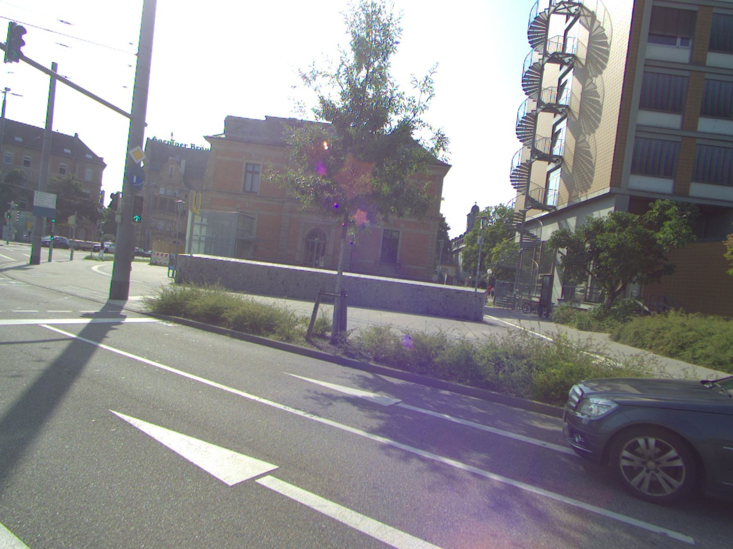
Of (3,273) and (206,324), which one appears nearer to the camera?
(206,324)

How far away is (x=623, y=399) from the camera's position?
420 centimetres

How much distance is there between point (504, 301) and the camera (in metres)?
34.4

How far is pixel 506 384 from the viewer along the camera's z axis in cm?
719

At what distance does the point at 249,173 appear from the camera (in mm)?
38661

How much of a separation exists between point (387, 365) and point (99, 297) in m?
10.6

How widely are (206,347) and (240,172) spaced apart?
3255cm

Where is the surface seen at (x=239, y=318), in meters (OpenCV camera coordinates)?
(-2.88, 0.97, 10.24)

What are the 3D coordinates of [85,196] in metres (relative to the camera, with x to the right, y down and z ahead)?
(-48.24, -12.98, 77.79)

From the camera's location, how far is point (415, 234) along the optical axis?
1500 inches

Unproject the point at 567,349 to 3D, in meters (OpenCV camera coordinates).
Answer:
(3.13, 1.12, 7.01)

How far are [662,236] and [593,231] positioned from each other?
3.83 metres

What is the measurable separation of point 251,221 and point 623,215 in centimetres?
2258

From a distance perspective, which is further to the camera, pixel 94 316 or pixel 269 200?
pixel 269 200

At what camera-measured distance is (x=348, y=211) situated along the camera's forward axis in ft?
29.9

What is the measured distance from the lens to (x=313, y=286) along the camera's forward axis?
67.0ft

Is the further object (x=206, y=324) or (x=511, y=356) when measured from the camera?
(x=206, y=324)

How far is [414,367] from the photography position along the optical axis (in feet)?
26.5

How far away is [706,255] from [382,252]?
25.5 metres

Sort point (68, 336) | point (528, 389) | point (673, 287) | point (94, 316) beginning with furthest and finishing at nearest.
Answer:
point (673, 287), point (94, 316), point (68, 336), point (528, 389)

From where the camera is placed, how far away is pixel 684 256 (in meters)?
25.0

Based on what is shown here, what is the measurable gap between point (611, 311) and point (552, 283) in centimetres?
342

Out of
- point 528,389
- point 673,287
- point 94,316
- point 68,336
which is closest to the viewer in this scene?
point 528,389
